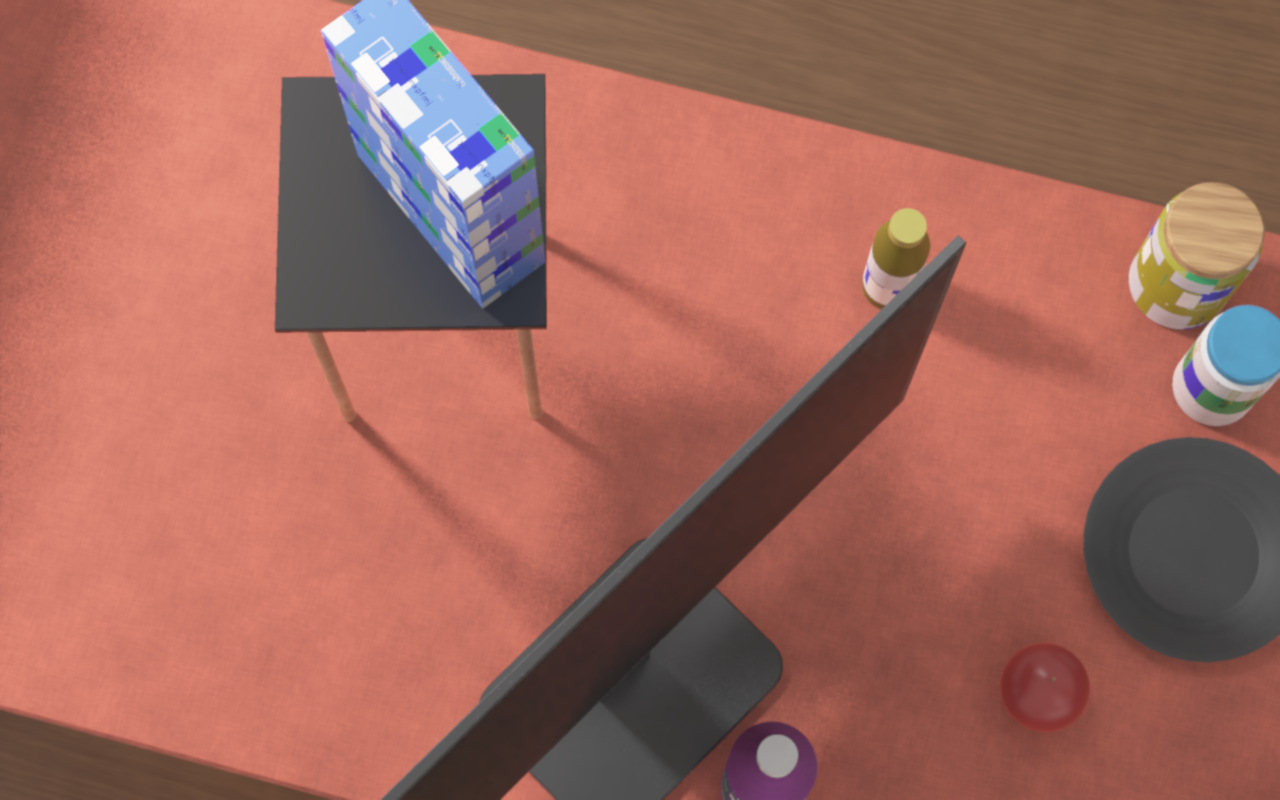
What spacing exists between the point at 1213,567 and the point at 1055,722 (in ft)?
0.685

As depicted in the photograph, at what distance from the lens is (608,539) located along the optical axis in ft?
6.657

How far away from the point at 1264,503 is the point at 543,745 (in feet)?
2.197

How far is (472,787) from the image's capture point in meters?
1.674

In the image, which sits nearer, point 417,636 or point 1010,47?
point 417,636

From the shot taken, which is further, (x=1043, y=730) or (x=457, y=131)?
(x=1043, y=730)

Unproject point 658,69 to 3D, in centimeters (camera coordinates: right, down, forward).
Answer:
(2.4, -42.3, 304.4)

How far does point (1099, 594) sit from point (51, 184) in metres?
0.983

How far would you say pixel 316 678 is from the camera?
6.547 feet

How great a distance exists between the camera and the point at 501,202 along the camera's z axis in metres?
1.597

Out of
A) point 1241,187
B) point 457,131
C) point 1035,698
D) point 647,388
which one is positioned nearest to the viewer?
point 457,131

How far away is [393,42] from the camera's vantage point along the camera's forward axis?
1577 millimetres

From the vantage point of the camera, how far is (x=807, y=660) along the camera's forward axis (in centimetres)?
200.1

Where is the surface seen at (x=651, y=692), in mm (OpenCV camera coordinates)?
(10, 244, 1983)

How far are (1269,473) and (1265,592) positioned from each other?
0.334 ft

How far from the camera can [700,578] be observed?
5.847ft

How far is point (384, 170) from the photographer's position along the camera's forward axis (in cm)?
173.2
